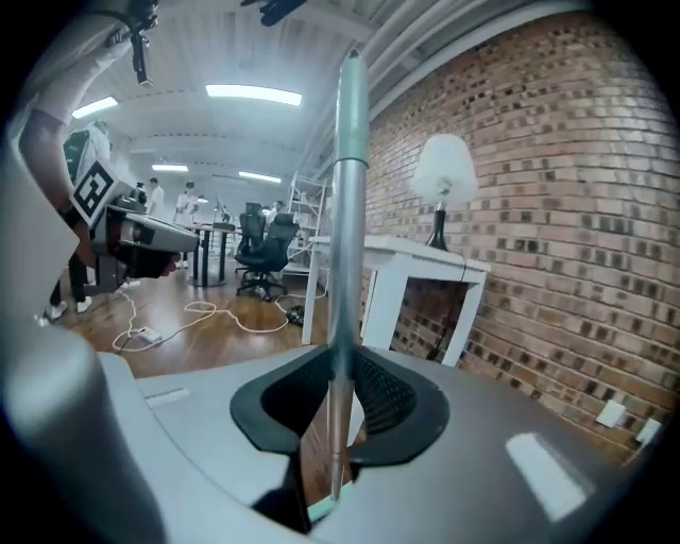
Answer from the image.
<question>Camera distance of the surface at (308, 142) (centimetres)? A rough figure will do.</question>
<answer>Somewhere near 249 centimetres.</answer>
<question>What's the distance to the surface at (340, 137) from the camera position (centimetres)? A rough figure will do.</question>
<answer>About 8 centimetres.</answer>
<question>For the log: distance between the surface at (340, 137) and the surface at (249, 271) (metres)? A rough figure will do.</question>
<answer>About 2.85 metres apart.</answer>
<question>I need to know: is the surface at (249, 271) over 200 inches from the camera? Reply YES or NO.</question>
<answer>NO</answer>
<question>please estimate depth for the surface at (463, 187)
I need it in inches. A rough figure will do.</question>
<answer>15 inches from the camera.</answer>
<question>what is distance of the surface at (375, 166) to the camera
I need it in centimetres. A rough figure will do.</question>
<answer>I'd estimate 145 centimetres.</answer>
